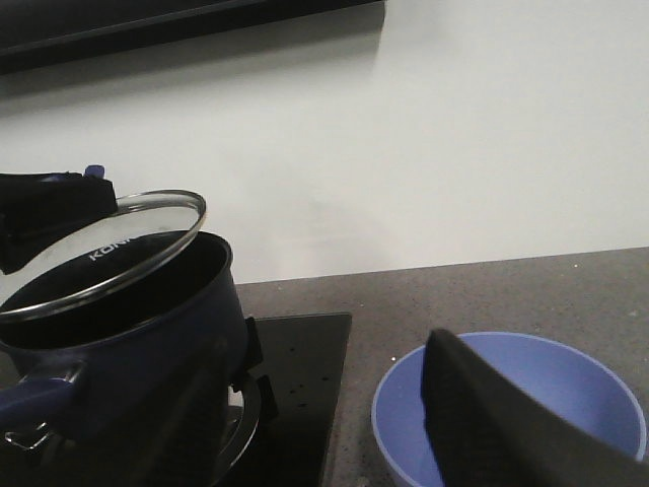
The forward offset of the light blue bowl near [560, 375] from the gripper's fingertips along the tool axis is 17.8 centimeters.
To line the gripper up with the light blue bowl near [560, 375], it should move 15.6 centimeters to the right and 13.6 centimeters down.
